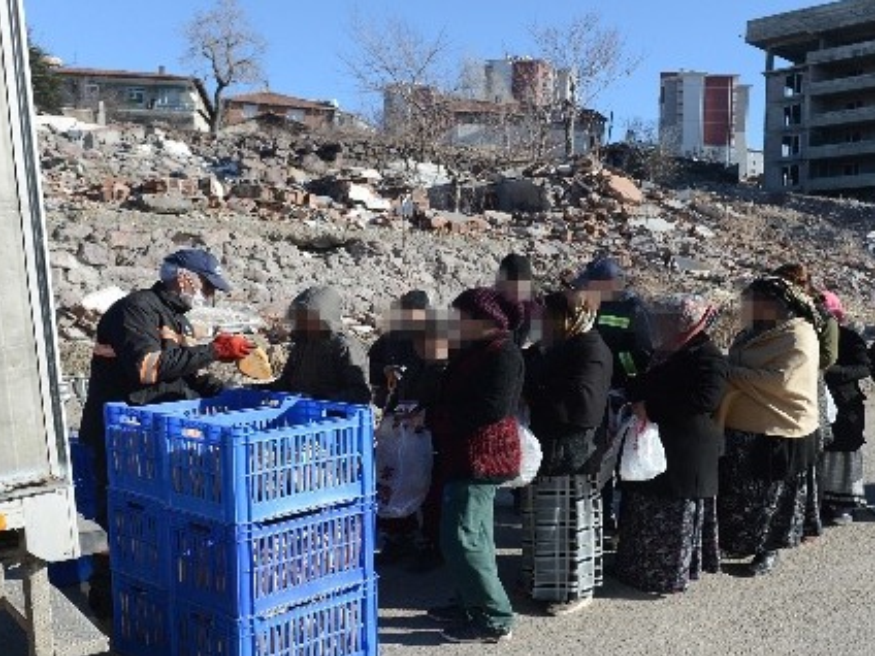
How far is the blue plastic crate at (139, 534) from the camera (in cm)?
411.7
